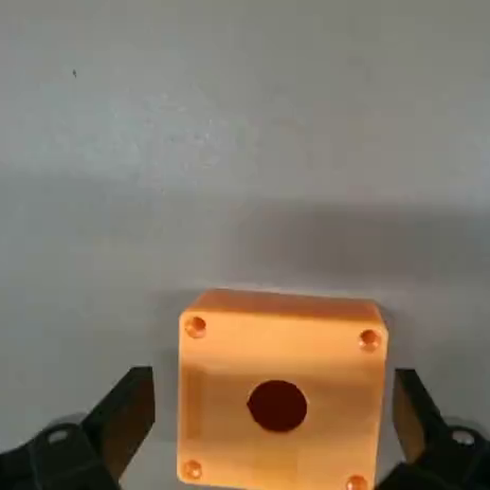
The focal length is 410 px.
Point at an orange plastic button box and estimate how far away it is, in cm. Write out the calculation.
Pixel: (280, 384)
Edges: (179, 385), (381, 398)
Span in pixels = √((381 - 179)² + (398 - 385)²) = 202 px
Physical span ≈ 7.5 cm
Distance from the camera = focal length · physical span / span in pixels = 410 · 7.5 / 202 = 15.2 cm
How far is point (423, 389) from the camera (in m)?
0.12
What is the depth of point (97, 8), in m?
0.17
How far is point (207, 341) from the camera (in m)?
0.15
